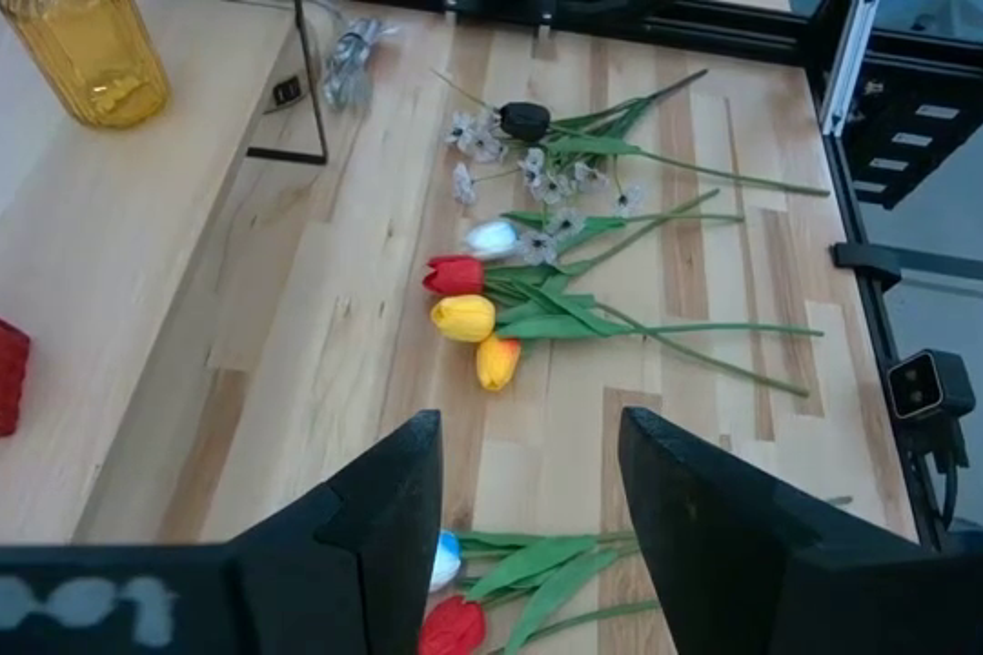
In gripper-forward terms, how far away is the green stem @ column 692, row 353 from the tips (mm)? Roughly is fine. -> 350 mm.
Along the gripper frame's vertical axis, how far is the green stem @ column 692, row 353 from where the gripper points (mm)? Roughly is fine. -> 124 mm down.
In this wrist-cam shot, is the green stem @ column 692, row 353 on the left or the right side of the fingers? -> Right.
